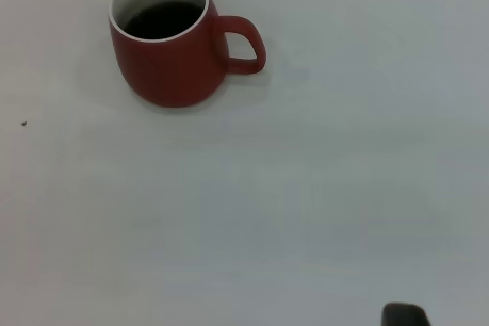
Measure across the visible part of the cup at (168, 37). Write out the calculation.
Physical span: about 9.4 cm
Edge pixels: (118, 64), (217, 12)
Span in pixels = sqrt((217 - 118)^2 + (64 - 12)^2) = 112 px
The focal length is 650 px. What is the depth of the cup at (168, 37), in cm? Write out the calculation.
Depth = focal length * physical span / span in pixels = 650 * 9.4 / 112 = 54.6 cm
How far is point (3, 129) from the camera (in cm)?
56.0
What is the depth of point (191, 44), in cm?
51.1
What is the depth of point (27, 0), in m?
0.63
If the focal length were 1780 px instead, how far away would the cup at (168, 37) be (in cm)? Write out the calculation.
Depth = focal length * physical span / span in pixels = 1780 * 9.4 / 112 = 149.4 cm
